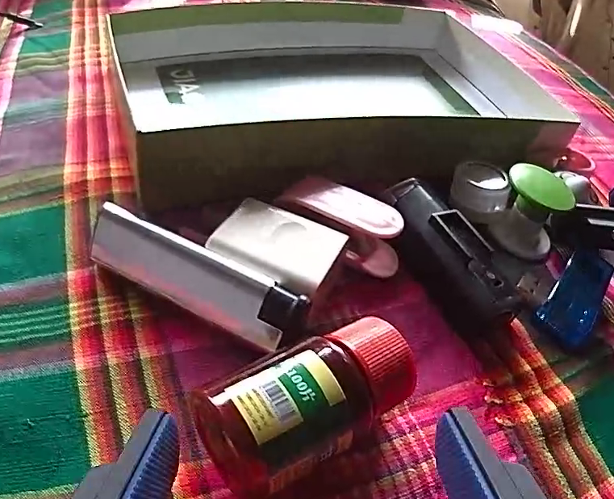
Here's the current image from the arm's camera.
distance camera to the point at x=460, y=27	13 inches
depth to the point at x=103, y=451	5 inches
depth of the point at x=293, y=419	4 inches
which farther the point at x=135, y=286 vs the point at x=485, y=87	the point at x=485, y=87
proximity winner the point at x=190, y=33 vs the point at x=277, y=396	the point at x=277, y=396
